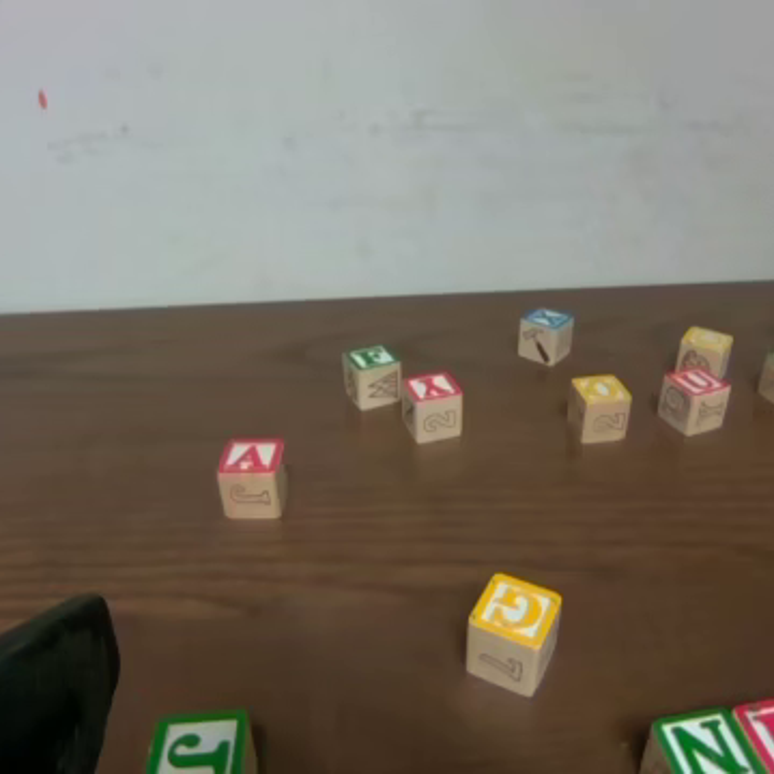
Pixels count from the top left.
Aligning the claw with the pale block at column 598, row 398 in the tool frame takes 91 mm to the right and 118 mm down.
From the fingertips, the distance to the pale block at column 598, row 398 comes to 337 mm.
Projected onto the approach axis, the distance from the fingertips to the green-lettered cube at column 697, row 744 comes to 83 mm.
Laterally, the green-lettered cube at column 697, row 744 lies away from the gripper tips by 83 mm to the right.
